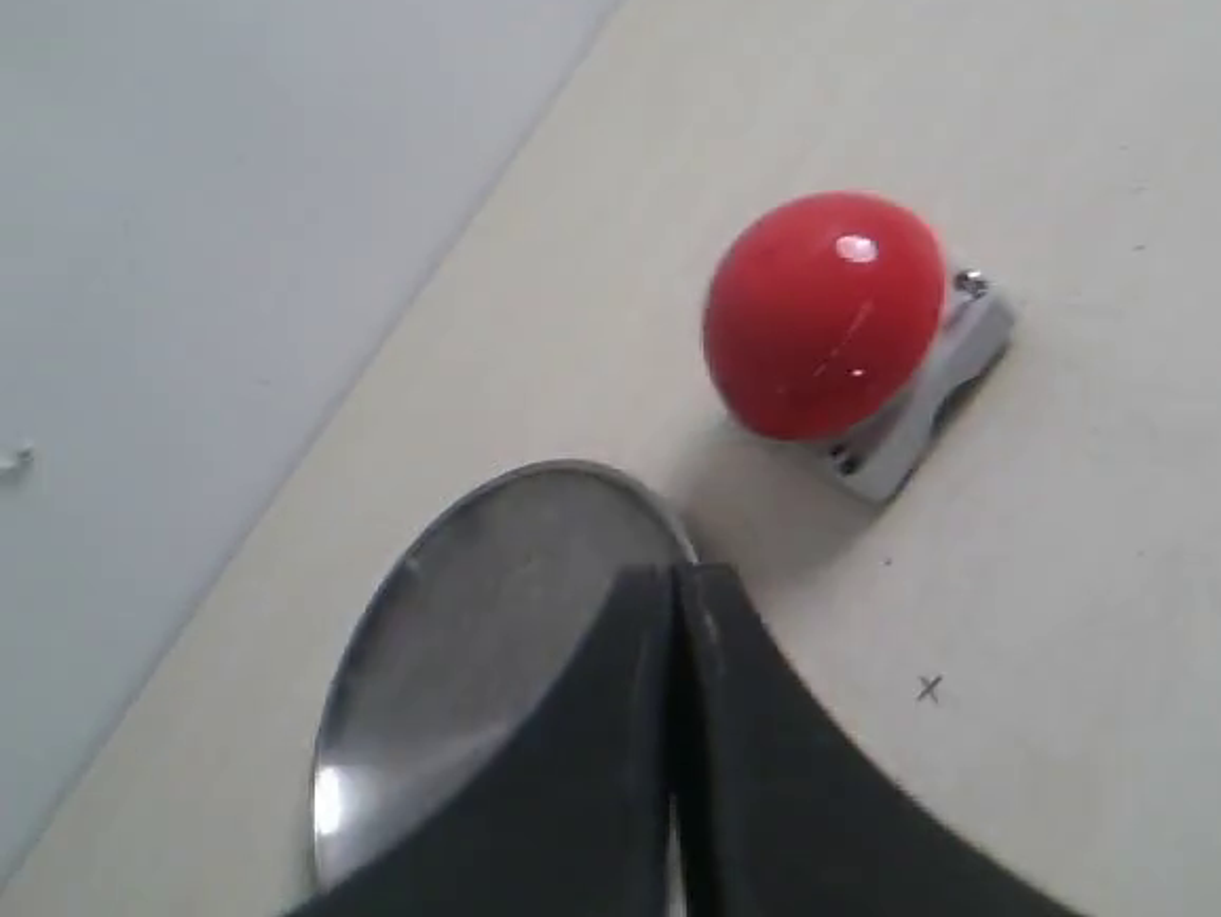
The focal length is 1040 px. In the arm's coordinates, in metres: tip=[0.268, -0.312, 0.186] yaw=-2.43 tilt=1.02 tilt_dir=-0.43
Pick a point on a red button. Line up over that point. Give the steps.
Red button: pixel (824, 309)
Where the gripper would land: (1132, 829)
Gap right in the picture ≈ -0.047 m
Gap up in the picture ≈ 0.143 m
Picture right, in the arm's axes = (cos(yaw), sin(yaw)) = (cos(-2.43), sin(-2.43)) = (-0.757, -0.653)
Picture up, in the arm's axes = (-sin(yaw), cos(yaw)) = (0.653, -0.757)
Move = gap right · picture right + gap up · picture up = -0.047 · (-0.757, -0.653) + 0.143 · (0.653, -0.757) = (0.129, -0.078) m
Goal = tip + move = (0.268, -0.312) + (0.129, -0.078) = (0.397, -0.390) m
Length of the move = √(0.129² + (-0.078)²) = 0.151 m
Lined up before the move (within 0.02 m)? 0.151 ≥ 0.02, so no
